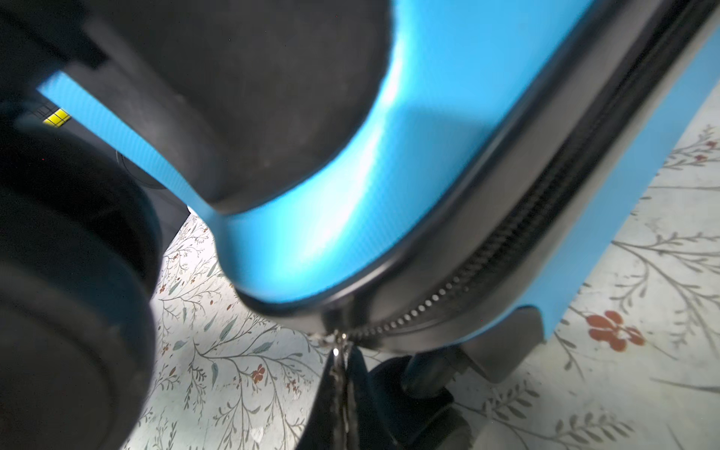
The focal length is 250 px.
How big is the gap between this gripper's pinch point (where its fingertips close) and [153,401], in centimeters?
35.0

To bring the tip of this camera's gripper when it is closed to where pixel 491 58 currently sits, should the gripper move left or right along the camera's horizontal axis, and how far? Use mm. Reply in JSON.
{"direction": "right", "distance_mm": 26}

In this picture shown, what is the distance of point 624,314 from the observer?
0.126 metres

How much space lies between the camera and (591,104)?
52mm

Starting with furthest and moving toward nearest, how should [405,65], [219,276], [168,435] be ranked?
1. [219,276]
2. [168,435]
3. [405,65]

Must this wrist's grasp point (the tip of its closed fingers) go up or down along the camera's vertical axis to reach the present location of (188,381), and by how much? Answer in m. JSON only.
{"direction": "down", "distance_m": 0.124}

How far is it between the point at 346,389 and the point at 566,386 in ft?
0.403

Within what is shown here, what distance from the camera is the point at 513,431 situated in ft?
0.412

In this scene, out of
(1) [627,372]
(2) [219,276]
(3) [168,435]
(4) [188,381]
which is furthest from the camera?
(2) [219,276]

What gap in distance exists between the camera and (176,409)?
276 mm

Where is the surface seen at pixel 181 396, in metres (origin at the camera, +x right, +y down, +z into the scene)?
(-0.185, 0.186, 0.282)

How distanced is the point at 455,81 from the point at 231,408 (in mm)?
294

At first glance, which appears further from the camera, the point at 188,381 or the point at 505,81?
the point at 188,381

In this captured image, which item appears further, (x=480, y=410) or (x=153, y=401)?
(x=153, y=401)

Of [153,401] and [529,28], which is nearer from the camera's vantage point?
[529,28]

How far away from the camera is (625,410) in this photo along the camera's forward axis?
0.363 feet

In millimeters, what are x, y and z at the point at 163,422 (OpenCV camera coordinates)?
(-200, 207, 275)

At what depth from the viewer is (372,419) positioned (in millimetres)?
62

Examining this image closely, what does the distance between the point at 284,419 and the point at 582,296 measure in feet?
0.711

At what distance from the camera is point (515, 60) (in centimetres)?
4.4

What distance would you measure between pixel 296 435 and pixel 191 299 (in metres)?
0.295

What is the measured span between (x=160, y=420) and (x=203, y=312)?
0.116 m

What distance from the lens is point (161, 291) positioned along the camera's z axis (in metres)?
0.483

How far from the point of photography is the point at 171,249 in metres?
0.581

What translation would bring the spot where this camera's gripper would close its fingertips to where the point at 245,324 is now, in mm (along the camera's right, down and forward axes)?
(-115, 61, 194)

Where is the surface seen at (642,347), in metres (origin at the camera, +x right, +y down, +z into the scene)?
(0.138, 0.056, 0.118)
